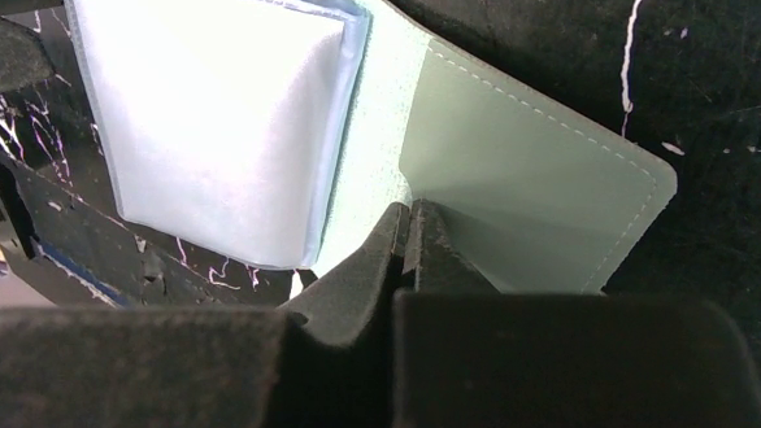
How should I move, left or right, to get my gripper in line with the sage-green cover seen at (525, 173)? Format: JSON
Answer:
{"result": "right"}
